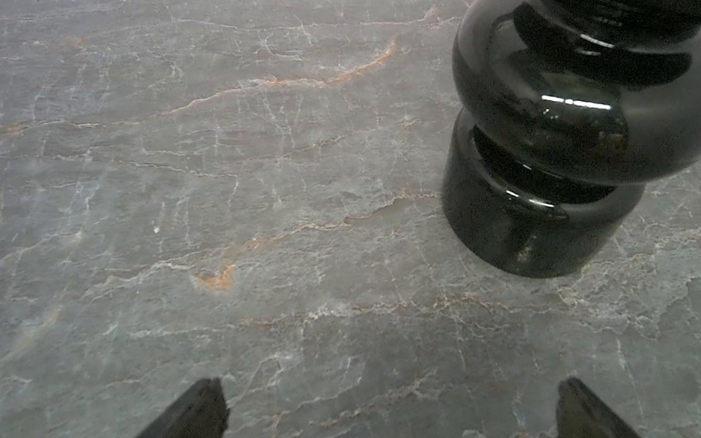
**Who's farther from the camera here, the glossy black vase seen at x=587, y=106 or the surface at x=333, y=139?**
The surface at x=333, y=139.

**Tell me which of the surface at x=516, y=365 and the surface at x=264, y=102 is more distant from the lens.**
The surface at x=264, y=102.

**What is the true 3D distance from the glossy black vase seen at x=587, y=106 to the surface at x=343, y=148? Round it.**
0.15 meters.

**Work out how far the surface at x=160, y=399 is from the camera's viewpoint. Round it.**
0.17 meters.

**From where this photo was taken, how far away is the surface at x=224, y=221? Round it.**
0.22 meters.

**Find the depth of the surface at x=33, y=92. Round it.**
0.29 meters.

